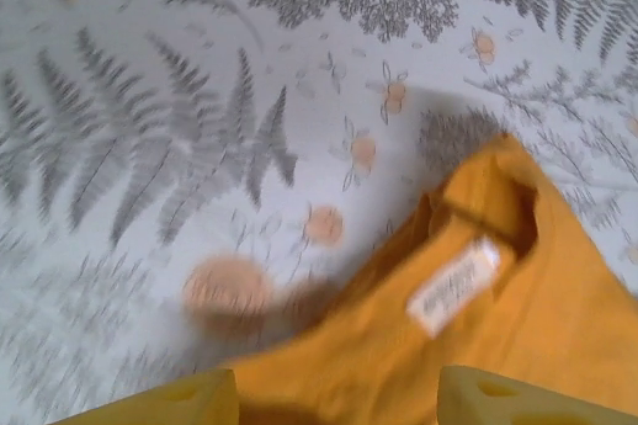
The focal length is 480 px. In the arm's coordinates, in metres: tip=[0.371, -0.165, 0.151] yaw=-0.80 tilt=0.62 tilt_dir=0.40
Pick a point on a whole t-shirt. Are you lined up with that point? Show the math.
Whole t-shirt: pixel (493, 282)
Where the gripper would land, going straight down: (262, 321)
Gap right in the picture ≈ 0.093 m
Gap up in the picture ≈ 0.017 m
Picture right, in the arm's axes = (cos(yaw), sin(yaw)) = (cos(-0.80), sin(-0.80)) = (0.697, -0.717)
Picture up, in the arm's axes = (-sin(yaw), cos(yaw)) = (0.717, 0.697)
Move = gap right × picture right + gap up × picture up = 0.093 × (0.697, -0.717) + 0.017 × (0.717, 0.697) = (0.077, -0.055) m
New position = tip + move = (0.371, -0.165) + (0.077, -0.055) = (0.448, -0.220) m
Length of the move = √(0.077² + (-0.055)²) = 0.095 m
Lined up (within 0.02 m)? 0.095 ≥ 0.02, so no
